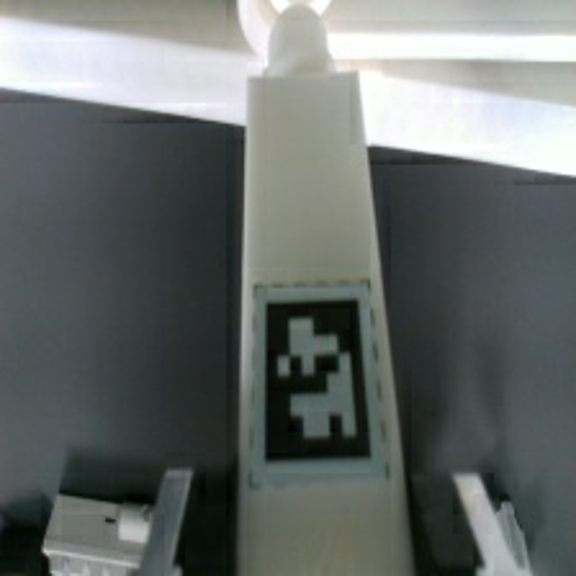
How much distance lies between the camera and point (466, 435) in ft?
1.088

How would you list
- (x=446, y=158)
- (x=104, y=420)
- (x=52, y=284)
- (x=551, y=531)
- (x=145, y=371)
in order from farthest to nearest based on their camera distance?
(x=551, y=531) → (x=104, y=420) → (x=145, y=371) → (x=52, y=284) → (x=446, y=158)

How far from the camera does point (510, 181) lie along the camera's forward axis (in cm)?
23.0

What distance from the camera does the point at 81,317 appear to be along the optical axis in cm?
29.9

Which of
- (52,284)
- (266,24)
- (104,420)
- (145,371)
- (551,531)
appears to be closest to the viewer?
(266,24)

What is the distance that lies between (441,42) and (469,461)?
0.808 feet

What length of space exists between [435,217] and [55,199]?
9.20 inches

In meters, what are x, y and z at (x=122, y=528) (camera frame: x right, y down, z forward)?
(-0.170, 0.138, 0.408)

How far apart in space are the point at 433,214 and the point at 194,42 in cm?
14.6

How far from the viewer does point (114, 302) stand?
290 mm

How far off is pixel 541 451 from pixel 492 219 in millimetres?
162

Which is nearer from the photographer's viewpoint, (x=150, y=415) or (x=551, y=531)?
(x=150, y=415)

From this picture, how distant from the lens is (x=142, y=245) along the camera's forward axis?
0.266 m

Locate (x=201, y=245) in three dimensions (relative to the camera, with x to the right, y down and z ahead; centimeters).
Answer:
(-5.9, -1.4, 26.3)

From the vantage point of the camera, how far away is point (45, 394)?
1.121ft

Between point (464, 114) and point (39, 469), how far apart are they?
1.347 ft

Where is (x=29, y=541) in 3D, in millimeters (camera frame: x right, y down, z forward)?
(-290, 160, 448)

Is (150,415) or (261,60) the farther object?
(150,415)

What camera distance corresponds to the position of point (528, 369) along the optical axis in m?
0.295

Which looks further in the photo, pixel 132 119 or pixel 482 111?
pixel 132 119

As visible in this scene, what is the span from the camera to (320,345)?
80 millimetres

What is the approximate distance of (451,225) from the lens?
0.801 ft
